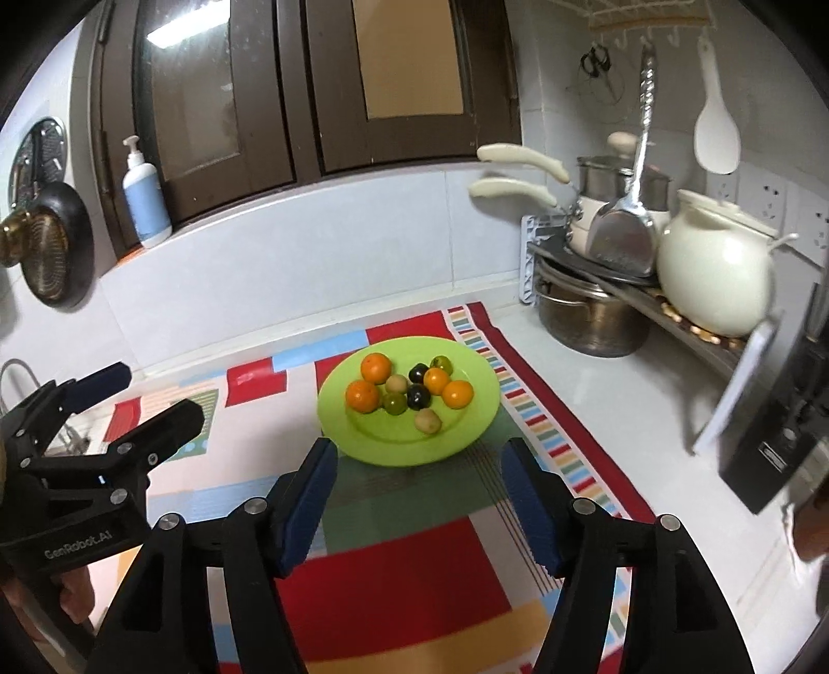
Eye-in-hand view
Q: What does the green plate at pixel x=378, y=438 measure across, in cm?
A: about 21.4cm
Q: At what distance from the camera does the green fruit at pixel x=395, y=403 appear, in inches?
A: about 14.3in
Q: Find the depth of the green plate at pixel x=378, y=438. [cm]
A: about 33.7cm
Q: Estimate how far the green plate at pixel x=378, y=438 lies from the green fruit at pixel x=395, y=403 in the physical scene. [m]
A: about 0.047m
